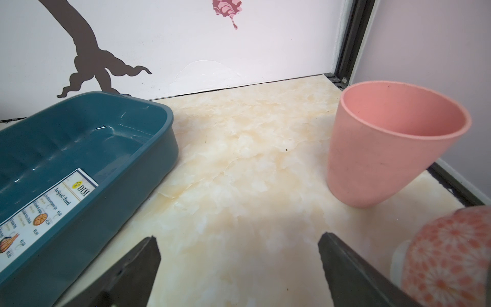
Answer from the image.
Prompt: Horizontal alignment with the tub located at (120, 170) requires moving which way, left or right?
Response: left

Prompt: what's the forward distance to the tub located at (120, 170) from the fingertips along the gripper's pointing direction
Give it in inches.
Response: 3.3 inches

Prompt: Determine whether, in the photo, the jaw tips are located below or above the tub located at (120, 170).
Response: below

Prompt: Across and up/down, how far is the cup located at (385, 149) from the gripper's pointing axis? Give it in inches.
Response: 4.5 inches right and 1.0 inches up

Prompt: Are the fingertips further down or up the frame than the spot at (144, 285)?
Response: up

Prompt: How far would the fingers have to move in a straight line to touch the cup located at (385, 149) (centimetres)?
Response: 13.2 centimetres

